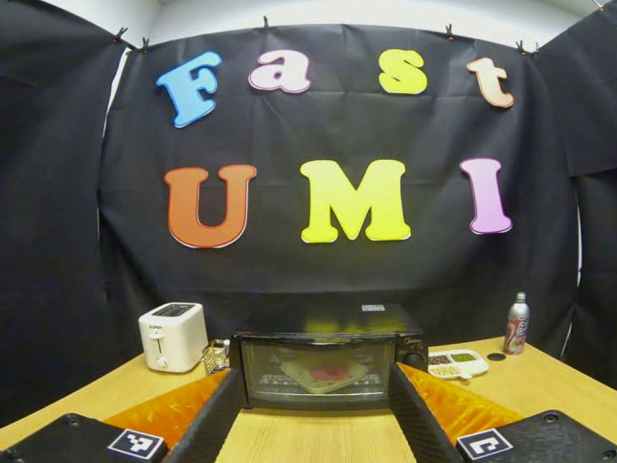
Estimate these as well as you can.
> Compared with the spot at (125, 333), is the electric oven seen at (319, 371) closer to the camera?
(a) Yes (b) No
a
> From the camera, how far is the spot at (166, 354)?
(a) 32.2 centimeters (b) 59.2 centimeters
b
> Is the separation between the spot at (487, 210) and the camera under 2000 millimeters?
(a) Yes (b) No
a
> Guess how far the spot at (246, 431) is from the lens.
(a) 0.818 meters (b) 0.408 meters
b
